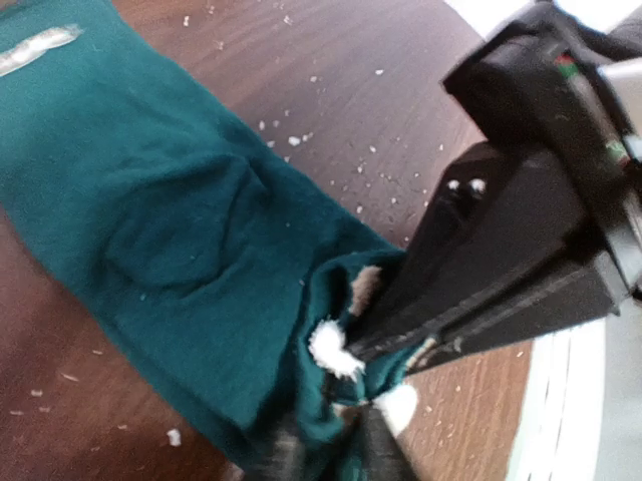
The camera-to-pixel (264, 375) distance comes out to 9 cm.
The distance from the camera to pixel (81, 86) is 9 cm.
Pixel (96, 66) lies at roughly 10 cm from the camera.
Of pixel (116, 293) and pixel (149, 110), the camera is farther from pixel (149, 110).
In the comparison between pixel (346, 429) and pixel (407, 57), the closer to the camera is pixel (346, 429).
